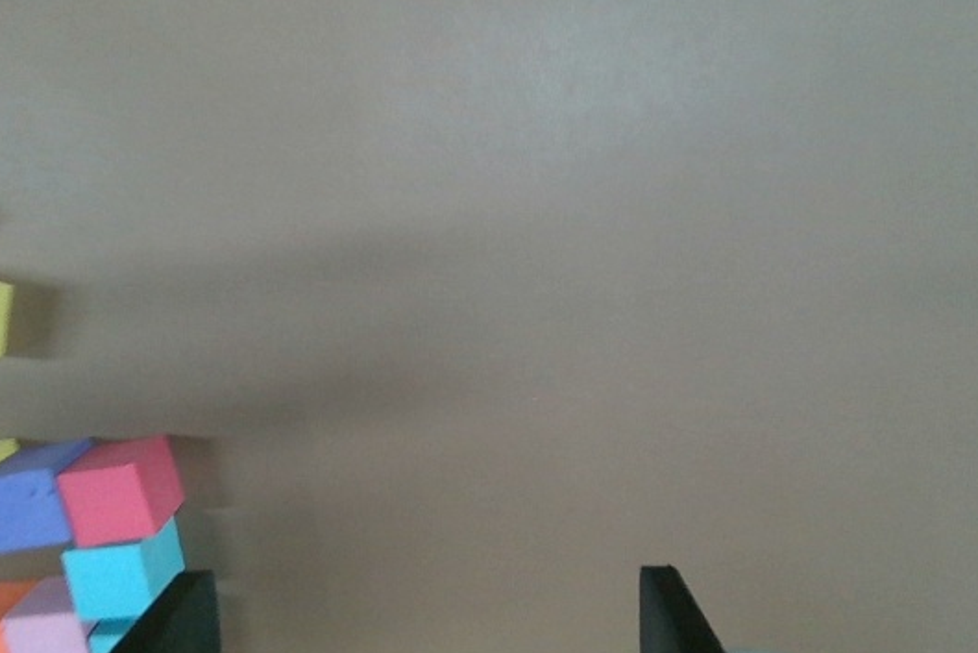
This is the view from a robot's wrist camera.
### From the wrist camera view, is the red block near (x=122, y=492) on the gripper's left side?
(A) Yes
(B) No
(A)

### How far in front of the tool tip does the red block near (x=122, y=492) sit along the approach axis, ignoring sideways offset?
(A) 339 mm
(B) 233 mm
(A)

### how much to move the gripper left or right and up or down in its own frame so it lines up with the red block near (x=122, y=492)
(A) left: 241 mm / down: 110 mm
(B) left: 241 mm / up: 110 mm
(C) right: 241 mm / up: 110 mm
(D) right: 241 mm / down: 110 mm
(A)

